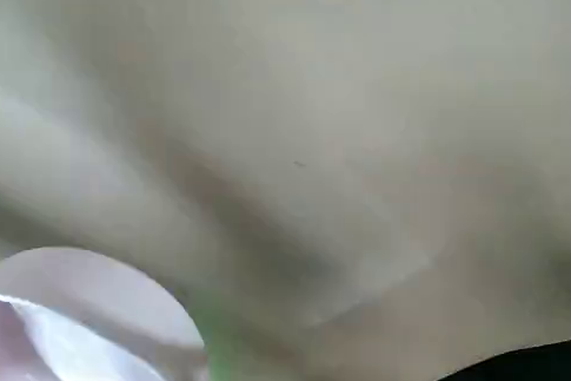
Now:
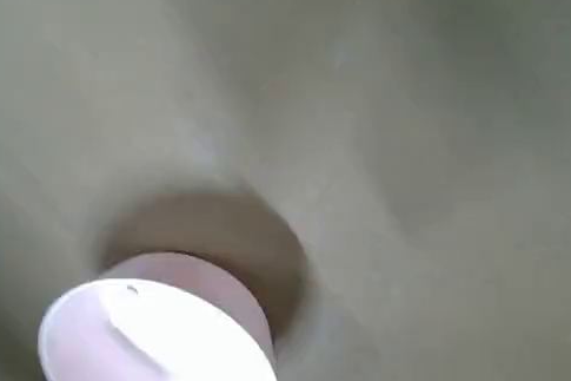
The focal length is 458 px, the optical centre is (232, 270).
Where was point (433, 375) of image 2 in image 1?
[206, 78]
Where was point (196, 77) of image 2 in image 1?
out of view
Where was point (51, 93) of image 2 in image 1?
out of view
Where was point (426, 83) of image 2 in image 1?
out of view
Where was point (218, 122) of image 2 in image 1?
out of view
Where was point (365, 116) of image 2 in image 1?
out of view
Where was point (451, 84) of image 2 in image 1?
out of view
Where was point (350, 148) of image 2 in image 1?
out of view
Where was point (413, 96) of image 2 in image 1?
out of view
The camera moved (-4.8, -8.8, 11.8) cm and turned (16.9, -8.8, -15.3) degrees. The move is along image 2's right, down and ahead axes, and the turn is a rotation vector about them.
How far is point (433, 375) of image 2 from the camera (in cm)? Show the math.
Match in image 1: (206, 78)
Lens distortion: small
Corrected for the turn = (206, 78) rotated by (-16.9, 8.8, 15.3) degrees = (307, 230)
Shift in y = 230 − 375 = -145 px
Pixels from centre = 230 − 270 = -40 px
Depth = (focal length × move down − pixels from centre × move ahead) / shift = (458 × (-8.8) − (-40) × 11.8) / (-145) = (-4030.4 − (-472)) / (-145) = -3558.4 / (-145) = 24.5 cm
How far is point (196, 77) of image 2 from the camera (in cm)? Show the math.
Match in image 1: out of view, so can't triangulate
Depth ≈ 18.6 cm
